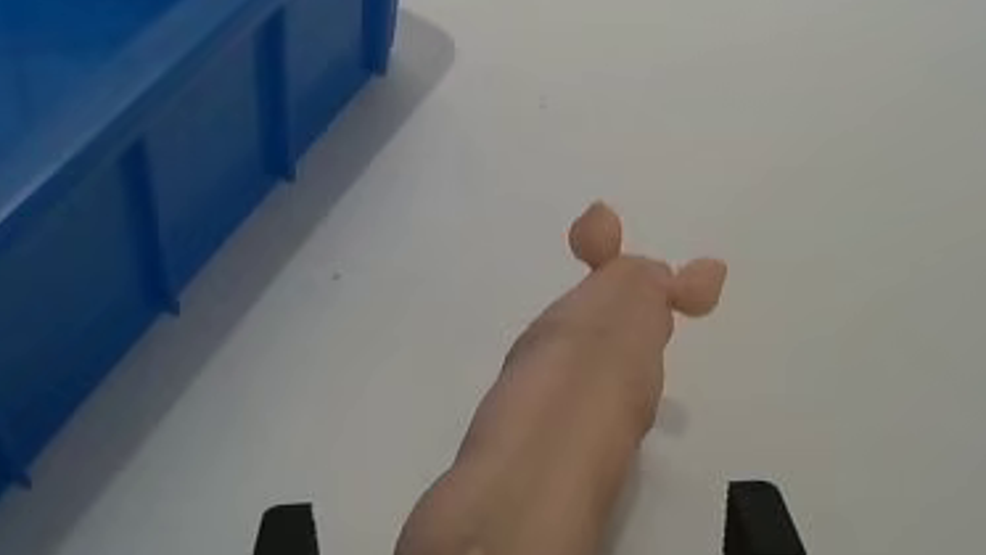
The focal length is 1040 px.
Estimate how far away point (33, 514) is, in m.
0.19
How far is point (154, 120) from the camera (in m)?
0.17
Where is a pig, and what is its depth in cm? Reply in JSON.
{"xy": [564, 421], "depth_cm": 16.6}
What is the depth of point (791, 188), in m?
0.28
